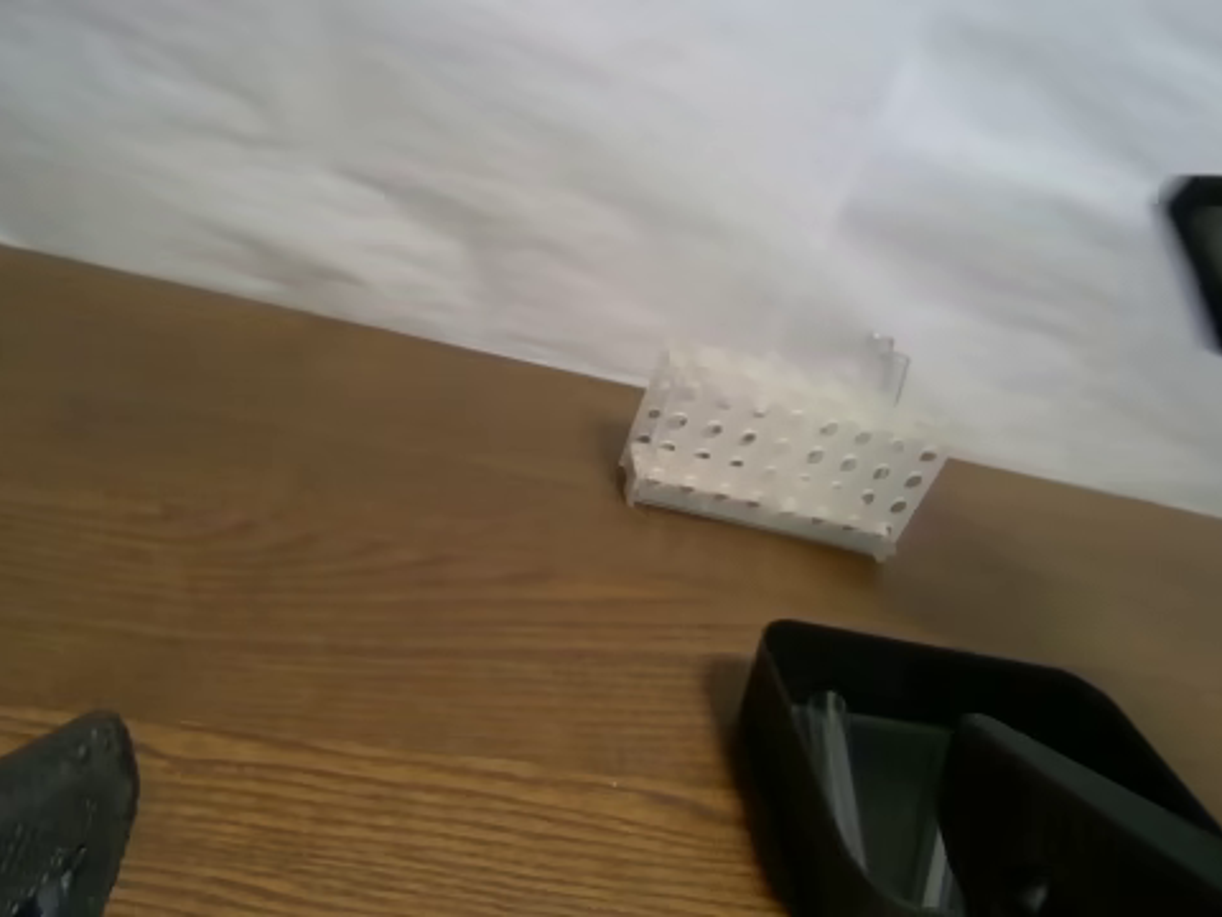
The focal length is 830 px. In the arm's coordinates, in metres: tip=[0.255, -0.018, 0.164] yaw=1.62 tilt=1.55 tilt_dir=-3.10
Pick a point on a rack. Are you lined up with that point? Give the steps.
Rack: pixel (782, 459)
Spot straight below the gripper: below the picture
Error right in the picture ≈ 0.171 m
Error up in the picture ≈ 0.387 m
Picture right, in the arm's axes = (cos(yaw), sin(yaw)) = (cos(1.62), sin(1.62)) = (-0.049, 0.999)
Picture up, in the arm's axes = (-sin(yaw), cos(yaw)) = (-0.999, -0.049)
Move = error right × picture right + error up × picture up = 0.171 × (-0.049, 0.999) + 0.387 × (-0.999, -0.049) = (-0.395, 0.152) m
New position = tip + move = (0.255, -0.018) + (-0.395, 0.152) = (-0.140, 0.134) m
Length of the move = √((-0.395)² + 0.152²) = 0.423 m
Lined up (within 0.02 m)? 0.423 ≥ 0.02, so no
